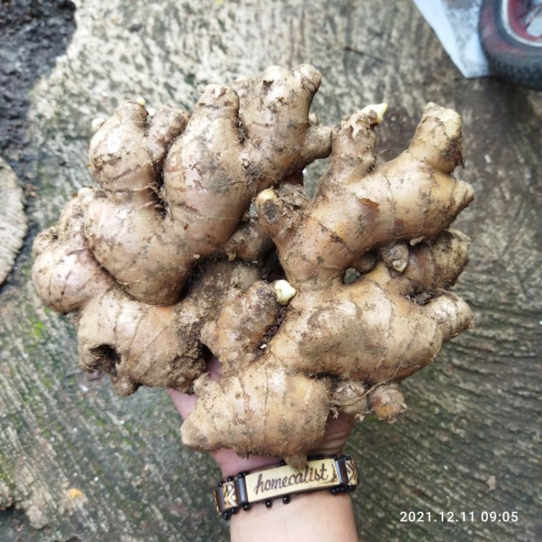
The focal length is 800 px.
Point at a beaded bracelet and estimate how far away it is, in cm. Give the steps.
Location: (284, 484)
Edges: (215, 497), (356, 467)
Apparent span = √((356 − 215)² + (497 − 467)²) = 144 px
Physical span ≈ 6.6 cm
Depth = focal length × physical span / apparent span = 800 × 6.6 / 144 = 36.7 cm
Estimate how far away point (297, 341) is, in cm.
34.6
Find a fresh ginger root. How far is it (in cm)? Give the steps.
Location: (225, 244)
Edges: (36, 258), (466, 261)
Apparent span = √((466 − 36)² + (261 − 258)²) = 430 px
Physical span ≈ 18.9 cm
Depth = focal length × physical span / apparent span = 800 × 18.9 / 430 = 35.2 cm
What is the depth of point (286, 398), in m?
0.342
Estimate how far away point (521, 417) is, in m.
0.416
